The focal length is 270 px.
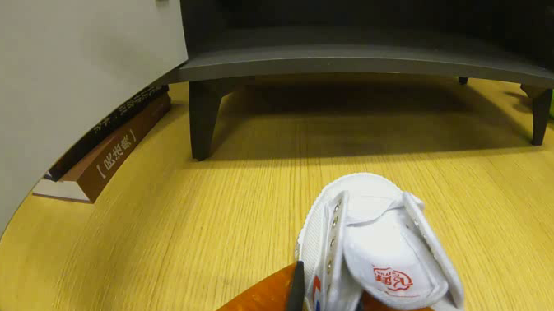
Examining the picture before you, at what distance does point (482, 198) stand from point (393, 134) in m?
0.144

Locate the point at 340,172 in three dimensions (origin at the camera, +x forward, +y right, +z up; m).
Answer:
(0.263, 0.065, -0.020)

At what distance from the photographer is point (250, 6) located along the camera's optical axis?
417 millimetres

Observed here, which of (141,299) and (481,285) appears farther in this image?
(141,299)

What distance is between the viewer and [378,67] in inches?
8.99

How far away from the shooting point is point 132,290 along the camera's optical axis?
0.177 metres

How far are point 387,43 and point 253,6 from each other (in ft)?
0.924

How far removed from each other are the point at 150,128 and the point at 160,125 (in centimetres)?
1.8

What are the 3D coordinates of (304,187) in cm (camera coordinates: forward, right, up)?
(25.5, 2.7, -3.5)

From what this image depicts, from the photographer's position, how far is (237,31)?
39.1 cm

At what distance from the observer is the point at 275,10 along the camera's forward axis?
16.48 inches

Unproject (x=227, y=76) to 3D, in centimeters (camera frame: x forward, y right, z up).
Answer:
(25.1, -5.2, 8.9)

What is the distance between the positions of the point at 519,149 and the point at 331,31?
325mm

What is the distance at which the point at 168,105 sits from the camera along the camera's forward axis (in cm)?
45.6

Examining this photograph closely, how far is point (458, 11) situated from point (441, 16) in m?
0.043

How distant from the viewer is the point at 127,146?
341 mm

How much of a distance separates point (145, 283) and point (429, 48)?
40.5 cm

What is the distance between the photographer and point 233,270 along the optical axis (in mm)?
190

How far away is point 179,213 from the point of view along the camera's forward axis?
0.813 ft

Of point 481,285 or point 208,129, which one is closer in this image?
point 481,285

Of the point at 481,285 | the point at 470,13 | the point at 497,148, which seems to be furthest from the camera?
the point at 470,13

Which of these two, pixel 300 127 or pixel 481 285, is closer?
pixel 481 285

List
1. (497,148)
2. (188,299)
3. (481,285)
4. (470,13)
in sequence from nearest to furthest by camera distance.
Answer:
1. (481,285)
2. (188,299)
3. (497,148)
4. (470,13)
